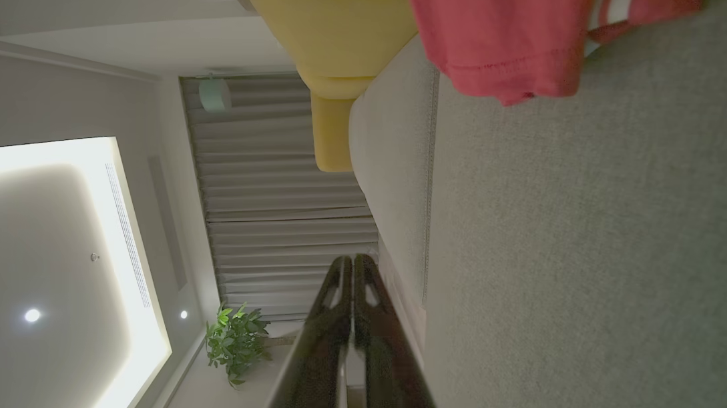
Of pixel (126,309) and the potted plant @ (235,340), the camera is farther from the potted plant @ (235,340).
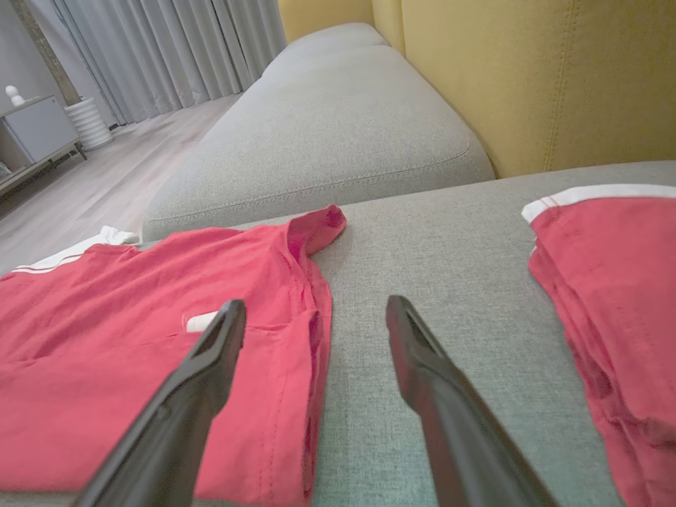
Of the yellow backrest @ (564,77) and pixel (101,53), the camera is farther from pixel (101,53).
